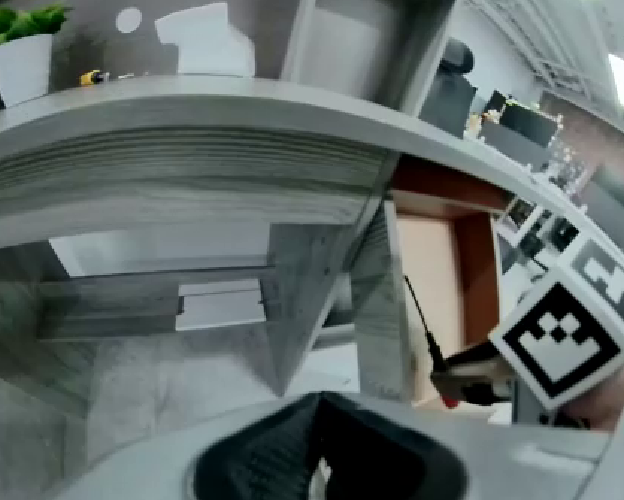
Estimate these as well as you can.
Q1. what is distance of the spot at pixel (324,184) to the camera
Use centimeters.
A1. 13.5 cm.

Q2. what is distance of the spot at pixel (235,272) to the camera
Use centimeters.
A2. 54.8 cm.

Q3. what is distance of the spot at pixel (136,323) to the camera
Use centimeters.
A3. 40.1 cm.

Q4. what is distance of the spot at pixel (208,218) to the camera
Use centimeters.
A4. 12.7 cm.

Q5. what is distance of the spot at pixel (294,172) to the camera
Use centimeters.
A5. 12.2 cm.

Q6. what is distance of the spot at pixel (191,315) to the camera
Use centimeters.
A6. 44.5 cm.

